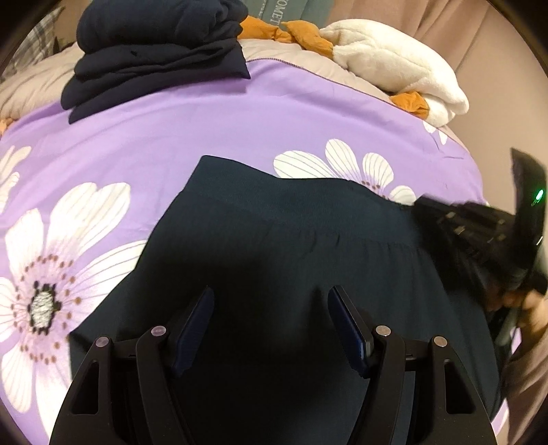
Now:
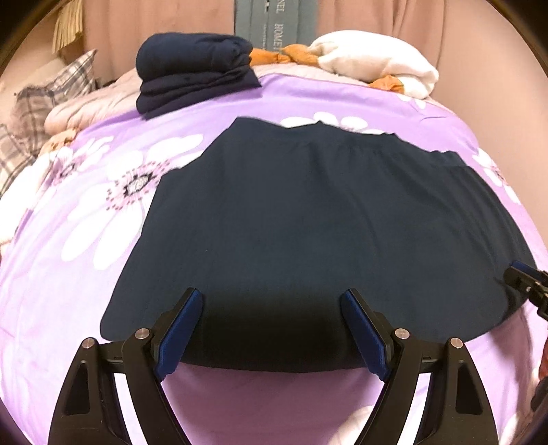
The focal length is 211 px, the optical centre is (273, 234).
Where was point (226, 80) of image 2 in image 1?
[195, 62]
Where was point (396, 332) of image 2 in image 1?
on the gripper
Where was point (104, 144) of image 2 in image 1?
[17, 166]
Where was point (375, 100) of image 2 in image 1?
[398, 126]
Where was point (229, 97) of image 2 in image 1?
[195, 88]
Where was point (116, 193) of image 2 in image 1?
[23, 319]
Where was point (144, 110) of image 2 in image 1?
[70, 103]
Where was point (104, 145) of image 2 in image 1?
[17, 168]
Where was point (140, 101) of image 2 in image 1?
[67, 89]
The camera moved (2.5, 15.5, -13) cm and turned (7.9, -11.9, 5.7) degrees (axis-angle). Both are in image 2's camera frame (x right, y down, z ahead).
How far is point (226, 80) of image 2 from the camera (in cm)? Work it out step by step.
In image 1: (195, 62)
Lens distortion: too large to triangulate
Depth by eye ≈ 37.0 cm
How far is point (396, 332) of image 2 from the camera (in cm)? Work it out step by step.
In image 1: it moves with the camera, so can't triangulate
Depth by eye ≈ 7.1 cm
